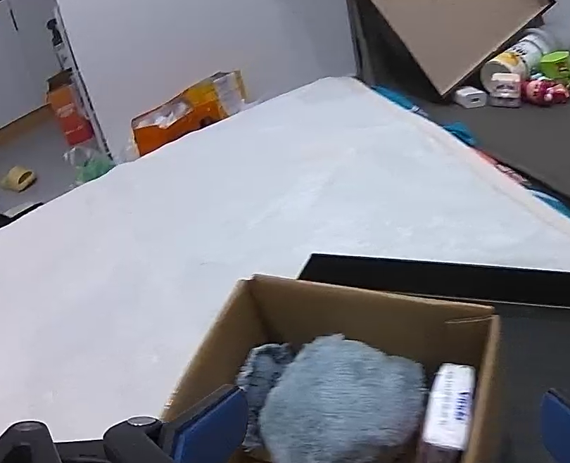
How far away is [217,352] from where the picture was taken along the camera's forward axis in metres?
0.271

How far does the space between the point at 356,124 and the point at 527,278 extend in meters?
0.337

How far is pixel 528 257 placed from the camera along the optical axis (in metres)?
0.371

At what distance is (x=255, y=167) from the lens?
59.3 cm

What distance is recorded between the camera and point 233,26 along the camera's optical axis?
1.465 m

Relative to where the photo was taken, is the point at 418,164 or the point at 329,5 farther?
the point at 329,5

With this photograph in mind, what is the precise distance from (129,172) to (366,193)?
0.342m

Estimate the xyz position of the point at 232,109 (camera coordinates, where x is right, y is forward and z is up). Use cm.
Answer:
(-15.8, 148.7, 35.0)

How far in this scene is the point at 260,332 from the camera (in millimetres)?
306

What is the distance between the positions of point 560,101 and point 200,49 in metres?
1.097

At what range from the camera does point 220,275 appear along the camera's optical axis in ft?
1.500

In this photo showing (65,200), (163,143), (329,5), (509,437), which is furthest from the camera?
(329,5)

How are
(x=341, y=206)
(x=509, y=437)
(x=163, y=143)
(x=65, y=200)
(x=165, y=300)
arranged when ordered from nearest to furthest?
(x=509, y=437) < (x=165, y=300) < (x=341, y=206) < (x=65, y=200) < (x=163, y=143)

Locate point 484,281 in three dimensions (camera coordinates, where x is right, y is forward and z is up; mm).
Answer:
(137, 342, -34)

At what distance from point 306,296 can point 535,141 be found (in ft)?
1.371

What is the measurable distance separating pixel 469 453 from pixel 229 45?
4.830 ft

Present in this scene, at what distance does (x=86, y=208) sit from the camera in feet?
2.072

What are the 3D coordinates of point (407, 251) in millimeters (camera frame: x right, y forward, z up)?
(99, 420, -16)

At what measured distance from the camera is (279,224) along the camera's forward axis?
497 mm

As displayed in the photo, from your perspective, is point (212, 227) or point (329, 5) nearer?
point (212, 227)

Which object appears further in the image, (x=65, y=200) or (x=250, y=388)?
(x=65, y=200)

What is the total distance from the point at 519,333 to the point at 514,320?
0.012 m

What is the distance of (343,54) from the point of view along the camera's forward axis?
1634 millimetres
